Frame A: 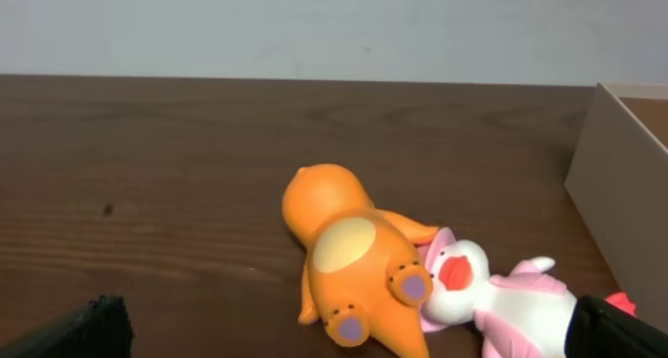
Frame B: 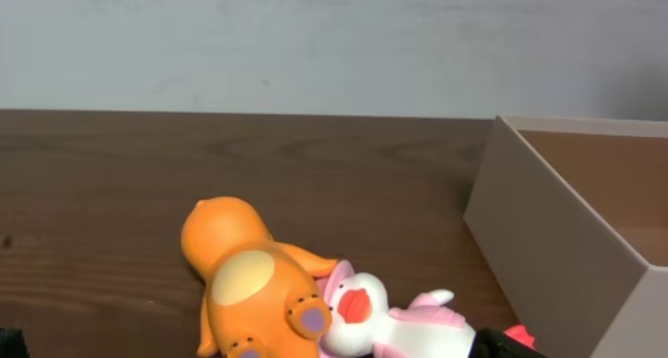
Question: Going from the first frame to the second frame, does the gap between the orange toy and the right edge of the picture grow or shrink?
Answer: grow

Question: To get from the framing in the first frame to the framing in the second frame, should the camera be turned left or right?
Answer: right

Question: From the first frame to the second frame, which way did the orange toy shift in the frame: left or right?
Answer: left

